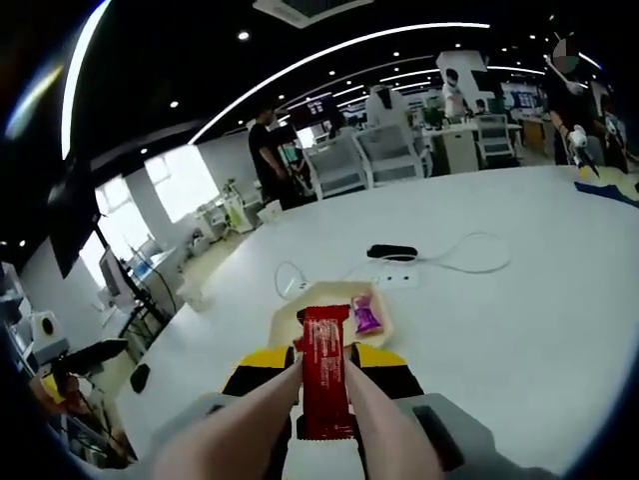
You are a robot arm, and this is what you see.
Seen from the camera, the point at (476, 150) lies at a depth of 183 centimetres.
Behind the point at (398, 366), at a greater camera distance, sits the point at (390, 81), by 436 centimetres.
The distance from the camera to the point at (492, 238) is 34 centimetres.
In this image, the depth of the point at (395, 124) is roughly 128 centimetres.
The estimated depth of the point at (170, 107) from the camera is 238 centimetres.
